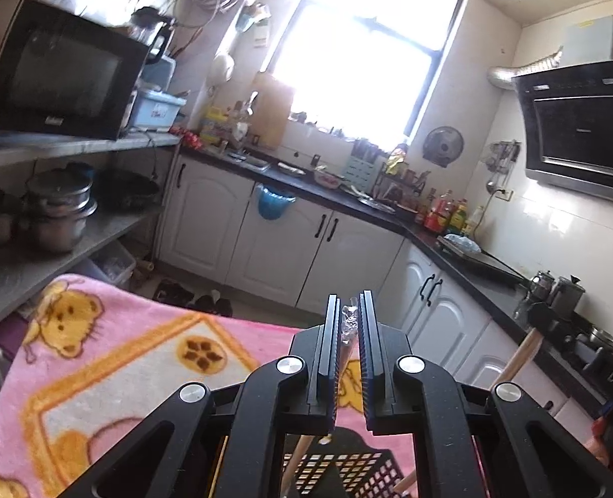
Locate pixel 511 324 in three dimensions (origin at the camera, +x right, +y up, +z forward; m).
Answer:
(0.558, -0.218, 0.710)

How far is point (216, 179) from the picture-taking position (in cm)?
145.4

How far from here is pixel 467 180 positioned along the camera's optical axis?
200.1 centimetres

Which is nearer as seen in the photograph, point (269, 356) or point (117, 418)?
point (117, 418)

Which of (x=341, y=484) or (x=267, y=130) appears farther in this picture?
(x=267, y=130)

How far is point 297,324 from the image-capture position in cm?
169.0

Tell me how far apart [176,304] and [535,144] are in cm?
203.5

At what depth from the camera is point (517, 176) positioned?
1.53m

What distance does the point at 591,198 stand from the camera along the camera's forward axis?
3.141ft

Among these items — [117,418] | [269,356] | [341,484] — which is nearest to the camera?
[341,484]

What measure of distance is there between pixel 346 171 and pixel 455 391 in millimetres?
2002

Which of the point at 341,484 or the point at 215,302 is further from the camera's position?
the point at 215,302

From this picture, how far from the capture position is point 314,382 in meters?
0.08

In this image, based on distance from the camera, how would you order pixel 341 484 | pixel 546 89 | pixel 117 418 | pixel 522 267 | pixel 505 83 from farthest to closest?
pixel 505 83 > pixel 522 267 > pixel 546 89 > pixel 117 418 > pixel 341 484

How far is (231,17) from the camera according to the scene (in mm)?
1386

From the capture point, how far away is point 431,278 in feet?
4.00

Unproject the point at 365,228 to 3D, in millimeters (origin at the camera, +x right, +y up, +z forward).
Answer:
(301, 106, 1563)

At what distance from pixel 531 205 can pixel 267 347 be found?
157.6cm

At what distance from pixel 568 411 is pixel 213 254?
5.261 ft

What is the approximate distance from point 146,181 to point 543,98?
78.38 inches

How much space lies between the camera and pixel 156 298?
4.668 feet

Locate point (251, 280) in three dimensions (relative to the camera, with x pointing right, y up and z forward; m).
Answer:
(-0.294, -0.166, 1.647)

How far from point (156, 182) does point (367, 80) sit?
152.3cm
